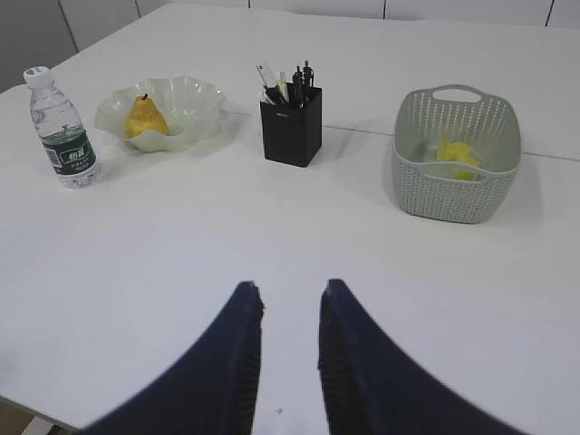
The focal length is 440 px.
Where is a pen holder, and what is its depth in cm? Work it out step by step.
Position in the image: (293, 130)
Opposite edges: (263, 127), (321, 127)
Apparent span = 321 − 263 = 58 px
Physical span ≈ 9.2 cm
Depth = focal length × physical span ÷ apparent span = 440 × 9.2 ÷ 58 = 69.8 cm
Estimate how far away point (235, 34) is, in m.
1.17
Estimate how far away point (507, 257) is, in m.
0.53
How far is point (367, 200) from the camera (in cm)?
62.5
